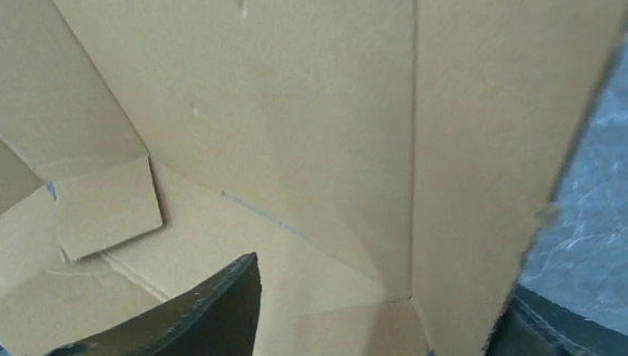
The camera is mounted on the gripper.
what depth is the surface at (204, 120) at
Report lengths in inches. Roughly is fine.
8
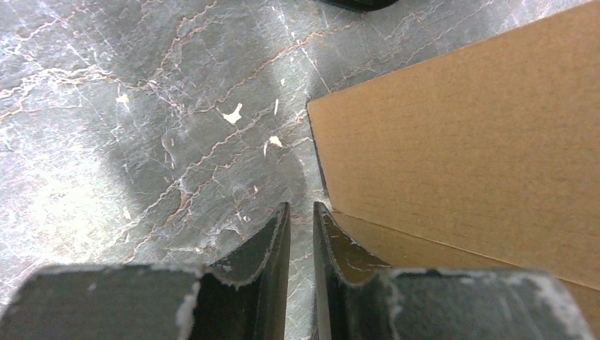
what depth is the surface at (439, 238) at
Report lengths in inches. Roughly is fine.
4
